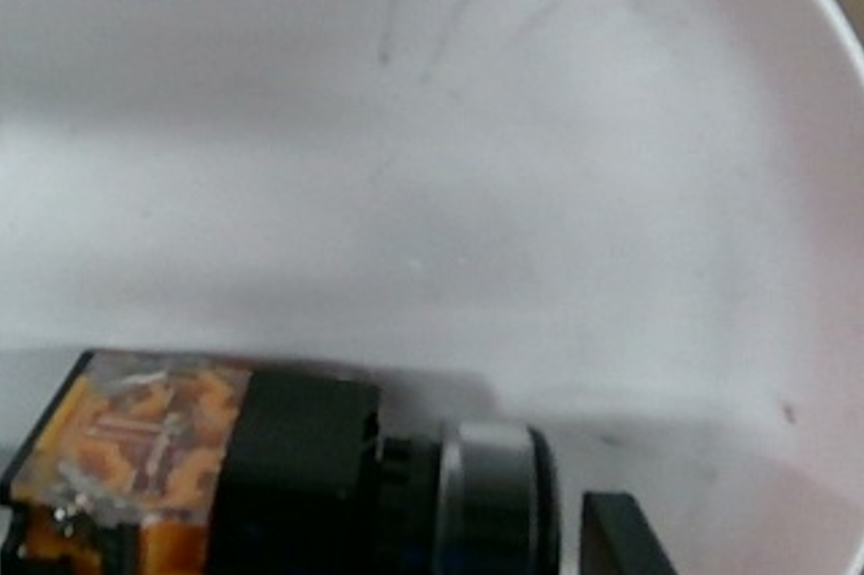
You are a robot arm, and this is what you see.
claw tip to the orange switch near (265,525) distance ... 4 cm
